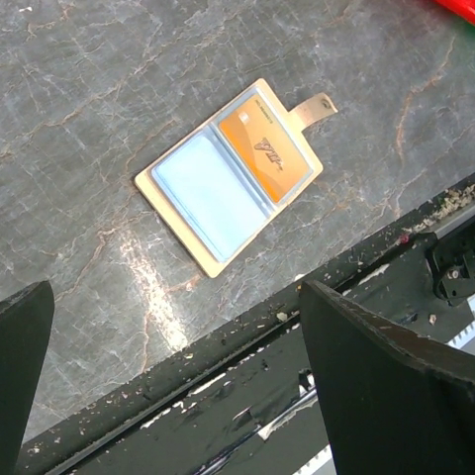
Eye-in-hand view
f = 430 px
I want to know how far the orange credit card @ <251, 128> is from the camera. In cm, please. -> about 37.1 centimetres
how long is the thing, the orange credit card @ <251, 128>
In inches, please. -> about 3.4 inches
